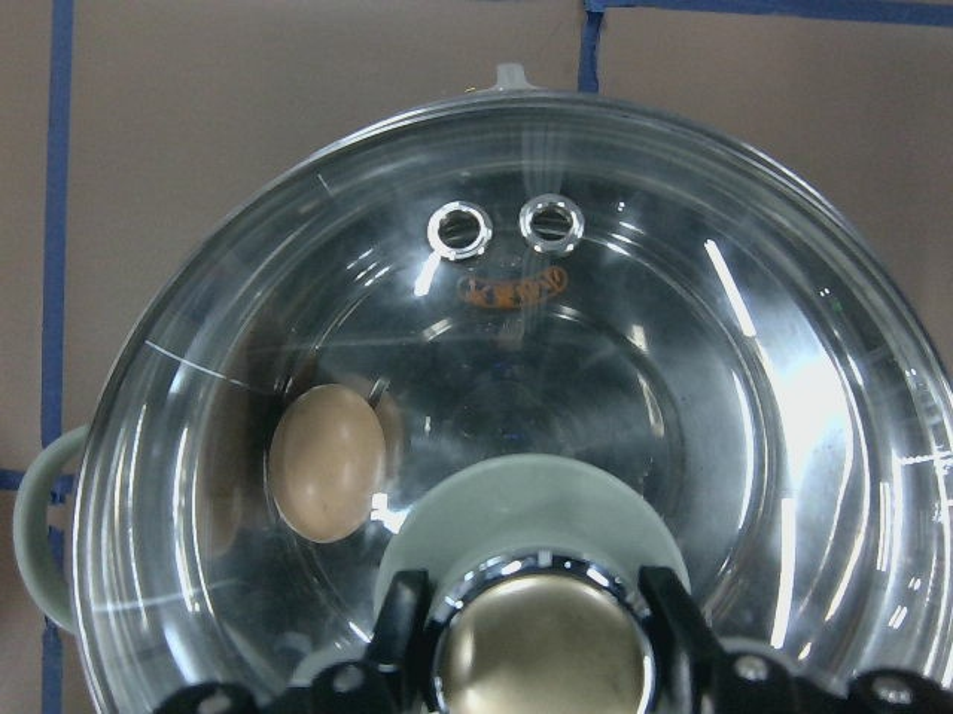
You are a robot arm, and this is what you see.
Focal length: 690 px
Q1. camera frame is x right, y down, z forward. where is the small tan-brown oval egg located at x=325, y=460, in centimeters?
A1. (-5.5, 3.7, 24.9)

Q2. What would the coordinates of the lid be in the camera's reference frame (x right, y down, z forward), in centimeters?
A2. (3.9, -2.9, 25.9)

